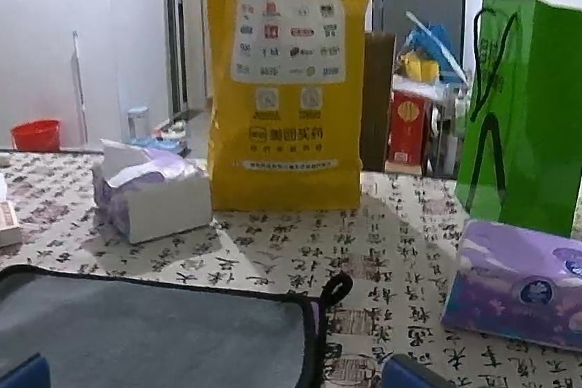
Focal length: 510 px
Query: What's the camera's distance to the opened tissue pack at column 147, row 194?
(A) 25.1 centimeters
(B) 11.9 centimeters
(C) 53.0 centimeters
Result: (C)
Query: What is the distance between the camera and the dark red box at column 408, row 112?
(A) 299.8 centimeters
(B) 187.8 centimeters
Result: (B)
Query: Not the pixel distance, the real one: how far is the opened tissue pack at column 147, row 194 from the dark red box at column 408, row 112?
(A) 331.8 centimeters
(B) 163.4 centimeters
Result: (B)
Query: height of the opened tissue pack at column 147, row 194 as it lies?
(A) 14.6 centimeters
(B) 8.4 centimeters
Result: (B)
